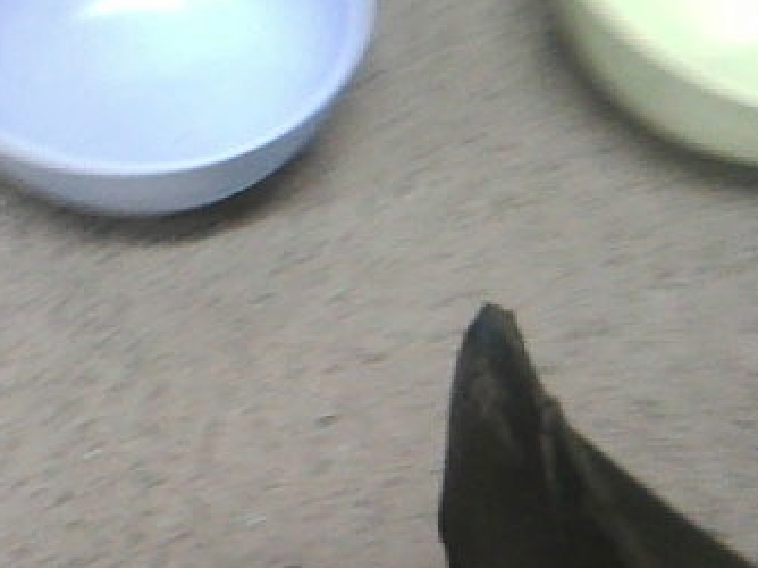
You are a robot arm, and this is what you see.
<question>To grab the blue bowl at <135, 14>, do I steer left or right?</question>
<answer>Left.</answer>
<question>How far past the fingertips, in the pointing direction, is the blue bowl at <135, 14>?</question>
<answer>27.0 centimetres.</answer>
